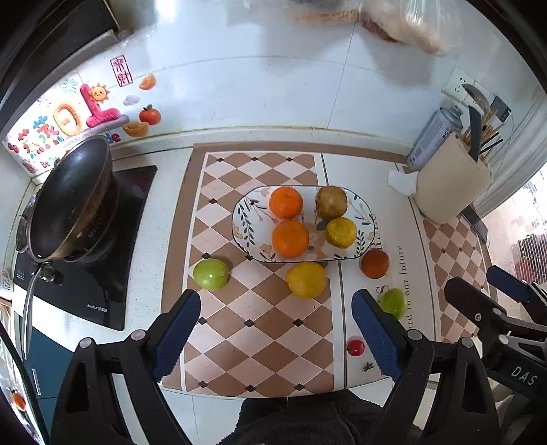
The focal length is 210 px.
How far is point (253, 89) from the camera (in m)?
0.373
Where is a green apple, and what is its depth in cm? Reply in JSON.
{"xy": [211, 274], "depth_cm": 32.3}
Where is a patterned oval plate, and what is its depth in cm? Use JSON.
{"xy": [253, 221], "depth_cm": 40.1}
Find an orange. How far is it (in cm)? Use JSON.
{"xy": [289, 235], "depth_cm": 34.0}
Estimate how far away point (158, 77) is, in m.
0.302
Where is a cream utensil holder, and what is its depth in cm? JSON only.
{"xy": [451, 181], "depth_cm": 32.8}
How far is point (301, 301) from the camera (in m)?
0.353
